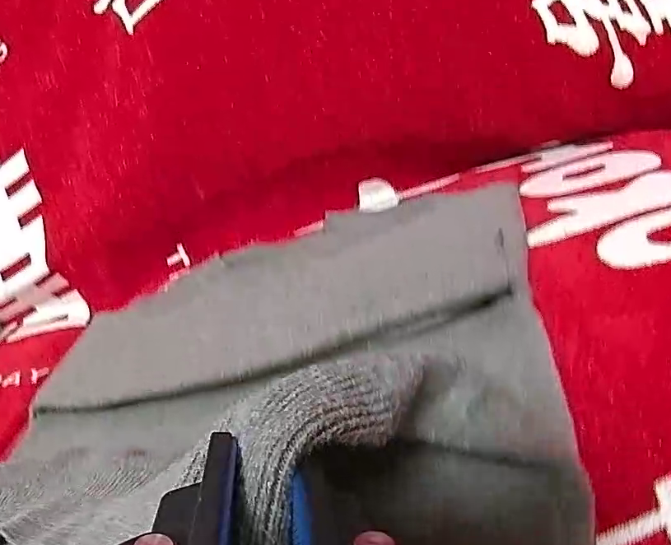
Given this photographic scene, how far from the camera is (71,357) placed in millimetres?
442

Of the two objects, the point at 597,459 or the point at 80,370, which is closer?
the point at 597,459

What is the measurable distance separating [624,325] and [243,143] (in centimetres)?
40.4

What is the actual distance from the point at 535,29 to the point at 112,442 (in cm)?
50.8

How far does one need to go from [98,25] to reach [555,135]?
0.539 metres

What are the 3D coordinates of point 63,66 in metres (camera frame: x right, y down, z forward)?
(-0.346, -0.285, 0.564)

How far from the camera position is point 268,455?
10.4 centimetres

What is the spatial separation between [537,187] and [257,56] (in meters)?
0.298

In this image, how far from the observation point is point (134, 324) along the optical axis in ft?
1.474

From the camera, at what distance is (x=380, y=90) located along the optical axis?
46.5 centimetres

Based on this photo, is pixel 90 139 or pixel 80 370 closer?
pixel 80 370

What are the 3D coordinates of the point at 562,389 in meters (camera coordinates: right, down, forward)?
(0.106, 0.051, 0.213)

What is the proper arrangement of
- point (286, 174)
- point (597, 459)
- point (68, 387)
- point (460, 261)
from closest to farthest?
point (597, 459), point (460, 261), point (68, 387), point (286, 174)

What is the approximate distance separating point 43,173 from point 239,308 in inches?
17.39

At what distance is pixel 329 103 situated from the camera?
480 millimetres

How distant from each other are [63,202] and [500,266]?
1.865ft

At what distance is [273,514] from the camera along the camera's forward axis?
0.306 ft

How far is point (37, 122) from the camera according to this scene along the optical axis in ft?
1.965

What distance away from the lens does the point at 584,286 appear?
280 millimetres

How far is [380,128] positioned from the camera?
0.479 m

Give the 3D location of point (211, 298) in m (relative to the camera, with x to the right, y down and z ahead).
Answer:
(-0.106, 0.022, 0.424)

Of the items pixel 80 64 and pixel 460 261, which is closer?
pixel 460 261

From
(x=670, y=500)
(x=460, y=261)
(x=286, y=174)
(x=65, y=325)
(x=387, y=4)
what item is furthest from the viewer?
(x=65, y=325)
